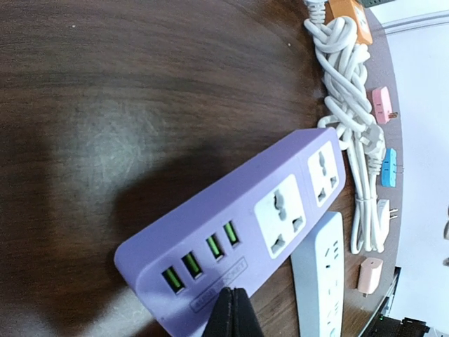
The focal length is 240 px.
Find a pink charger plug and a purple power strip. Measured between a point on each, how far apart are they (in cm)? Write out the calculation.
Pink charger plug: pixel (384, 114), depth ≈ 30.8 cm
Purple power strip: pixel (158, 248), depth ≈ 8.2 cm
Offset across the image ≈ 29.4 cm
Depth offset = 30.8 - 8.2 = 22.6 cm
Distance = sqrt(offset across the image^2 + depth offset^2) = sqrt(29.4^2 + 22.6^2) = 37.1 cm
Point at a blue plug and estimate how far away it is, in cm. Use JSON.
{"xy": [389, 165], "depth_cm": 32.9}
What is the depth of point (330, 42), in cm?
17.6
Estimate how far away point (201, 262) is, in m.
0.087
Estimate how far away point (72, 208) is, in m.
0.082
